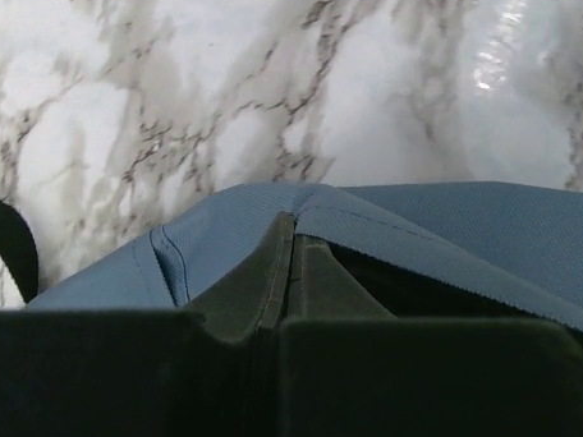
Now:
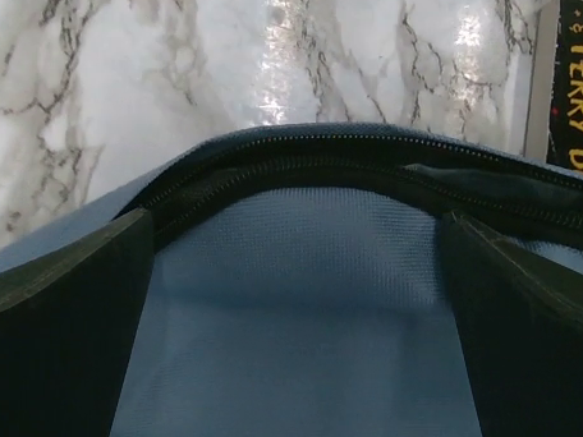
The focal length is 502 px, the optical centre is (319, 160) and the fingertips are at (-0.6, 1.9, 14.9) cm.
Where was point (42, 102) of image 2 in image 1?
[289, 104]
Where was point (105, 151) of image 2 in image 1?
[335, 164]
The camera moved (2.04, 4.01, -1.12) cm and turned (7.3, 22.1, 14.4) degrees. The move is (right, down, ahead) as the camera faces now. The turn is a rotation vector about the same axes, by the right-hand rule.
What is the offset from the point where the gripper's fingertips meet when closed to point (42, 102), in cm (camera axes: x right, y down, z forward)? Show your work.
In image 1: (289, 104)
Lens distortion: small
With the camera's turn undone = (289, 104) rotated by (-7.3, -22.1, -14.4) degrees = (75, 202)
Shift in y = 202 − 102 = 100 px
Pixels from centre = 202 − 160 = 42 px
Depth = (focal length × move down − pixels from centre × move ahead) ÷ shift = (502 × 4.01 − 42 × (-1.12)) ÷ 100 = (2013.02 − (-47.04)) ÷ 100 = 2060.06 ÷ 100 = 20.6 cm
Right of the camera = (x − centre x) × depth ÷ focal length = (42 − 319) × 20.6 ÷ 502 = -11.4 cm
Down from the camera = (y − centre y) × depth ÷ focal length = (102 − 160) × 20.6 ÷ 502 = -2.4 cm
From the fingertips = (right, down, depth) − fingertips = (-11.4, -2.4, 20.6) − (-0.6, 1.9, 14.9) = (-10.8, -4.3, 5.7) cm
Would closing now pinch that exact spot? no
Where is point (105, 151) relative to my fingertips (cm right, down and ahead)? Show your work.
In image 1: (335, 164)
Lens distortion: small
With the camera's turn undone = (335, 164) rotated by (-7.3, -22.1, -14.4) degrees = (144, 252)
Shift in y = 252 − 151 = 101 px
Pixels from centre = 252 − 160 = 92 px
Depth = (focal length × move down − pixels from centre × move ahead) ÷ shift = (502 × 4.01 − 92 × (-1.12)) ÷ 101 = (2013.02 − (-103.04)) ÷ 101 = 2116.06 ÷ 101 = 21.0 cm
Right of the camera = (x − centre x) × depth ÷ focal length = (105 − 319) × 21.0 ÷ 502 = -9.0 cm
Down from the camera = (y − centre y) × depth ÷ focal length = (151 − 160) × 21.0 ÷ 502 = -0.4 cm
From the fingertips = (right, down, depth) − fingertips = (-9.0, -0.4, 21.0) − (-0.6, 1.9, 14.9) = (-8.4, -2.3, 6.1) cm
Would closing now pinch that exact spot? no
